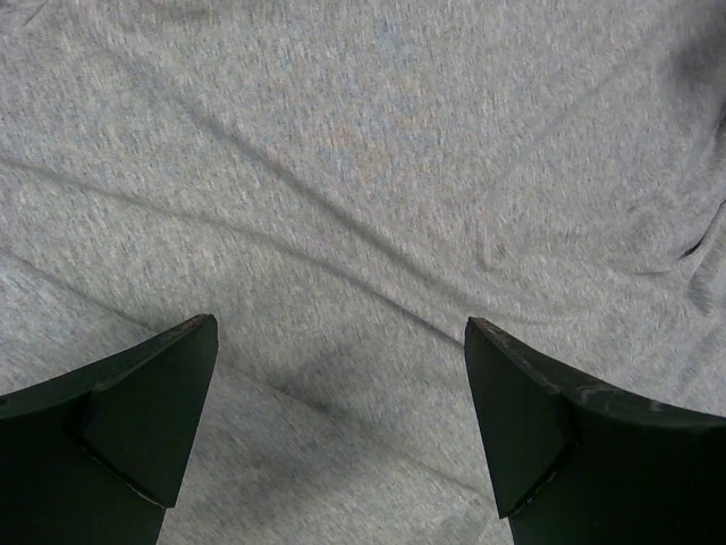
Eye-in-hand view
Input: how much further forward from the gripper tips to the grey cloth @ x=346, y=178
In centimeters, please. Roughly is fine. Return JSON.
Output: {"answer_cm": 11}
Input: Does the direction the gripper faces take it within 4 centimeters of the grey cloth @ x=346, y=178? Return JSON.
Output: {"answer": true}
